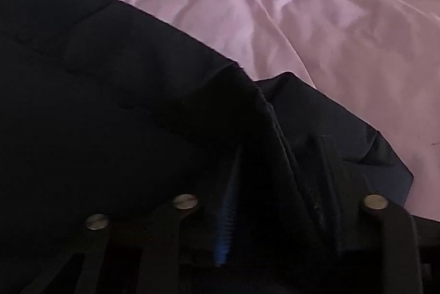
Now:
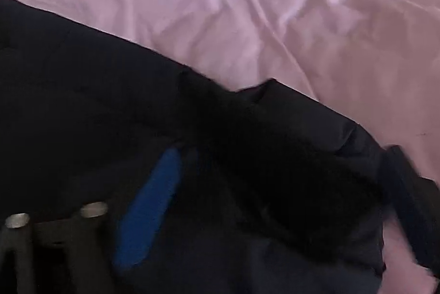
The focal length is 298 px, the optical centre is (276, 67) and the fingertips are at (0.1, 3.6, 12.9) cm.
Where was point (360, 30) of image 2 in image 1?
[361, 27]
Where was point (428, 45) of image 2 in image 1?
[432, 54]
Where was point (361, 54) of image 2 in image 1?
[363, 52]
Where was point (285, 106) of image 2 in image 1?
[308, 104]
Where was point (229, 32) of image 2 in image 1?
[220, 9]
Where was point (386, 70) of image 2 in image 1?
[392, 73]
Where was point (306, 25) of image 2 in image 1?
[305, 13]
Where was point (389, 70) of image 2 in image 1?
[396, 74]
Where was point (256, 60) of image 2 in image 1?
[251, 44]
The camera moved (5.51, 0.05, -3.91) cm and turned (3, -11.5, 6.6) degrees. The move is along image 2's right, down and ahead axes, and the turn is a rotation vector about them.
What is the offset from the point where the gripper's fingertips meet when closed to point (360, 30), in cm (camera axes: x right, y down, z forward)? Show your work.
In image 1: (361, 27)
Lens distortion: small
With the camera's turn undone = (361, 27) rotated by (-3, 11.5, -6.6) degrees = (425, 26)
Disparity in x = 425 - 360 = 65 px
Pixels from centre = 425 - 276 = 149 px
Depth = (focal length × move right - pixels from centre × move ahead) / disparity = (298 × 5.51 - 149 × (-3.91)) / 65 = (1641.98 - (-582.59)) / 65 = 2224.57 / 65 = 34.2 cm
Right of the camera ≈ 10.0 cm
Down from the camera ≈ -4.4 cm
From the fingertips = (right, down, depth) - fingertips = (10.0, -4.4, 34.2) - (0.1, 3.6, 12.9) = (9.9, -8.0, 21.3) cm
Is that point where the fingertips would close? no
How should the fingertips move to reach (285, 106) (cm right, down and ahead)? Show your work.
In image 1: (308, 104)
Lens distortion: small
With the camera's turn undone = (308, 104) rotated by (-3, 11.5, -6.6) degrees = (376, 114)
Disparity in x = 376 - 285 = 91 px
Pixels from centre = 376 - 276 = 100 px
Depth = (focal length × move right - pixels from centre × move ahead) / disparity = (298 × 5.51 - 100 × (-3.91)) / 91 = (1641.98 - (-391)) / 91 = 2032.98 / 91 = 22.3 cm
Right of the camera = (x - centre x) × depth / focal length = (285 - 276) × 22.3 / 298 = 0.7 cm
Down from the camera = (y - centre y) × depth / focal length = (106 - 67) × 22.3 / 298 = 2.9 cm
From the fingertips = (right, down, depth) - fingertips = (0.7, 2.9, 22.3) - (0.1, 3.6, 12.9) = (0.6, -0.7, 9.4) cm
Is that point where the fingertips would close? no
